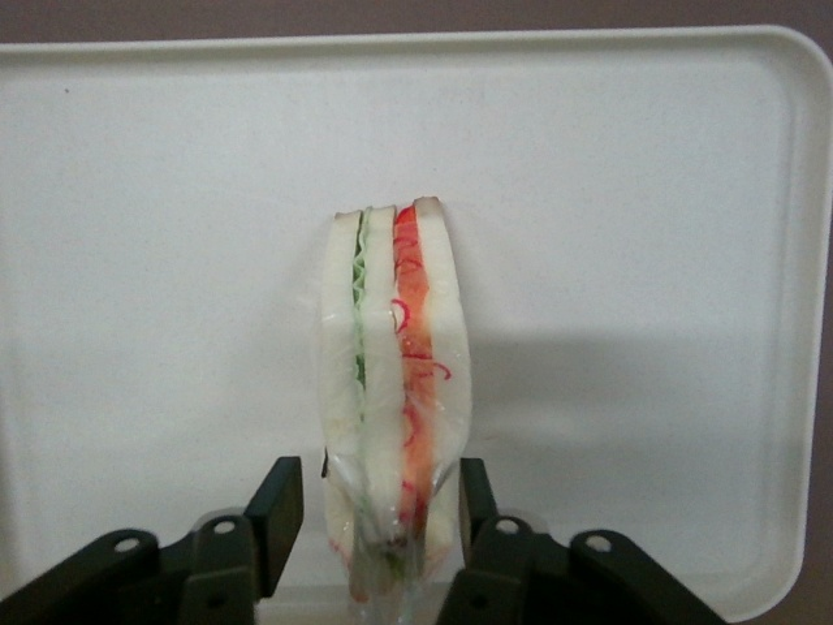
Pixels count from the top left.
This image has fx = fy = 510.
The length of the sandwich is about 14.2 centimeters.
The 3D distance between the cream tray at x=625, y=197 and the sandwich at x=391, y=378 comes to 13.9 centimeters.
The real-world width of the sandwich is close to 4.7 centimeters.
The sandwich appears at a camera distance of 15.5 centimeters.
